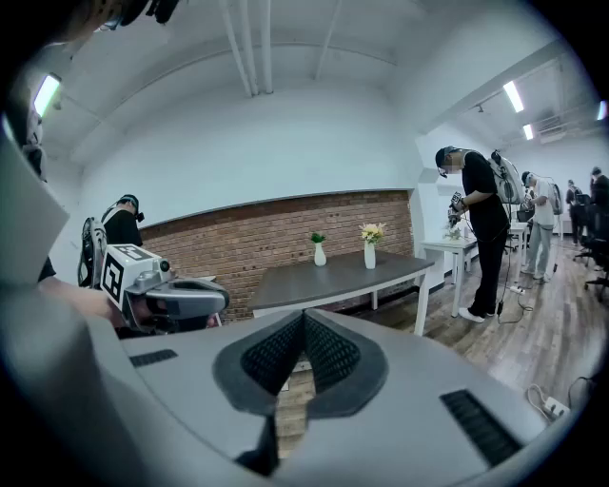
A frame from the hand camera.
**Question:** How far back from the lens is point <253, 132>? Report lengths in centimeters.
**Answer:** Approximately 125 centimeters.

**Question:** If I'm looking through this camera, how far away is point <293, 165>? Report lengths in centimeters.
**Answer:** Approximately 132 centimeters.

**Question:** Guess how far point <226, 153> is from the lens. Report lengths in centimeters.
**Answer:** Approximately 123 centimeters.

**Question:** Point <284, 116> — depth? Report lengths in centimeters.
**Answer:** Approximately 128 centimeters.

